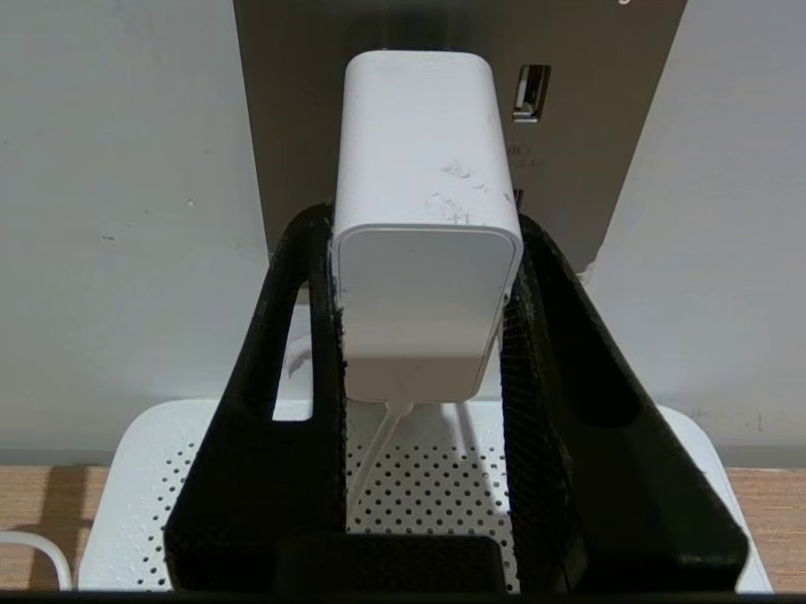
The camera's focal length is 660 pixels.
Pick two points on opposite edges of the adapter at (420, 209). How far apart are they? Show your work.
Physical size ≈ 7.0 cm
Endpoints: (399, 52), (446, 403)
Size in the image = √((446 - 399)² + (403 - 52)²) = 354 px
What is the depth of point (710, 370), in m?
0.212
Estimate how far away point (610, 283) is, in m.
0.185
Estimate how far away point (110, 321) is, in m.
0.200
